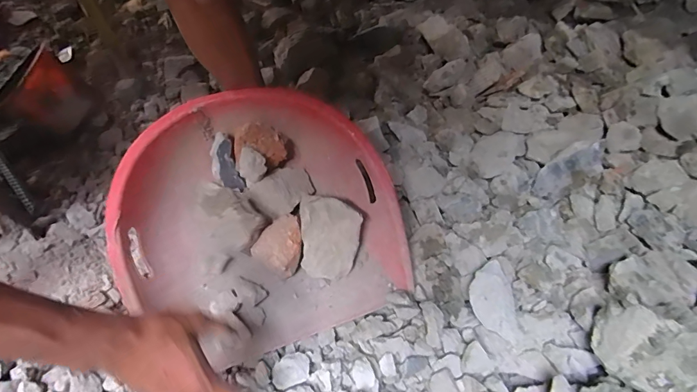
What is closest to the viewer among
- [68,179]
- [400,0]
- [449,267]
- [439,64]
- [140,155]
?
[140,155]

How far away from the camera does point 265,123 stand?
708mm

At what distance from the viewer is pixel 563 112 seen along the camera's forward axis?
94.9cm

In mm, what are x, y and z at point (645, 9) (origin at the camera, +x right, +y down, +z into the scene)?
(910, -573, 1225)

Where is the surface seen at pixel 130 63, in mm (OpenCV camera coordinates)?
(-656, -399, 1134)

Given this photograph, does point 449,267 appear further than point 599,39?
No

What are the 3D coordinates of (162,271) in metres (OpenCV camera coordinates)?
(-0.290, 0.116, 0.599)

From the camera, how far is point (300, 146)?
751 mm

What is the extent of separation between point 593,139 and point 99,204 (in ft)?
3.527

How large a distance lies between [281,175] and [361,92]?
44.7 centimetres

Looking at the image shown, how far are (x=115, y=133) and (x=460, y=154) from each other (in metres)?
0.861

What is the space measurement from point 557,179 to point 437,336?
1.542ft

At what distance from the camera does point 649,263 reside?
0.696 meters

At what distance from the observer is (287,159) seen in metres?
0.752

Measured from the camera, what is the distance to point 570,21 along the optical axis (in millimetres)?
1191

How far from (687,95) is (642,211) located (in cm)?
36.3

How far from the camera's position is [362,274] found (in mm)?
662

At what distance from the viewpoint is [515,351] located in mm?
612

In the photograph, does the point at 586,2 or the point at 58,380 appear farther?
the point at 586,2

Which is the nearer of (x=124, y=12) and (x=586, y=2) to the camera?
(x=586, y=2)

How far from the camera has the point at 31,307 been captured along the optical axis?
281mm

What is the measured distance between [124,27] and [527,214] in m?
1.405

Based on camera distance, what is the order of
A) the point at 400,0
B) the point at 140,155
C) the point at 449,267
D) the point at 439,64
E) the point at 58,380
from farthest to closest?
the point at 400,0 > the point at 439,64 > the point at 449,267 > the point at 140,155 > the point at 58,380
